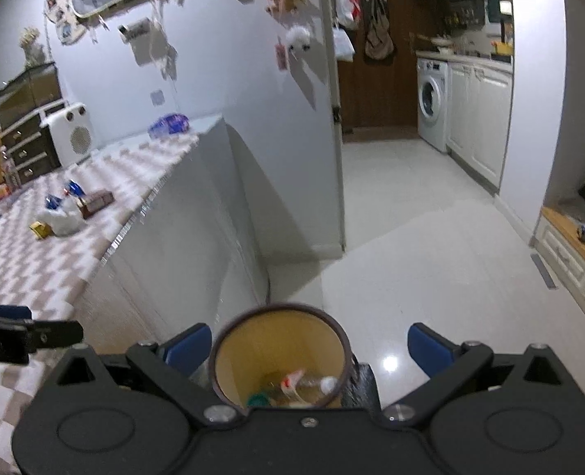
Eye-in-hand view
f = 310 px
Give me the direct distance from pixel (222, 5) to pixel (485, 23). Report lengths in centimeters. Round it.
The distance is about 236cm.
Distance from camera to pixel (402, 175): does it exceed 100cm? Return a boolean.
True
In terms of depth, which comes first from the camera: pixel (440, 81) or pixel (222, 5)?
Pixel (222, 5), by the look of it.
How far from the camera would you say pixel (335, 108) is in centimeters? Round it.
Roughly 109cm.
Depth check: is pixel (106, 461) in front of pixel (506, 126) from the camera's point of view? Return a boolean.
True
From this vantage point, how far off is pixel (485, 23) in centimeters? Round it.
176cm from the camera.
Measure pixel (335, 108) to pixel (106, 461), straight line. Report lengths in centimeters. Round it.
120cm
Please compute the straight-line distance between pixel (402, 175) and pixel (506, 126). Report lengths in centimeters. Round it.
I'd say 87cm.
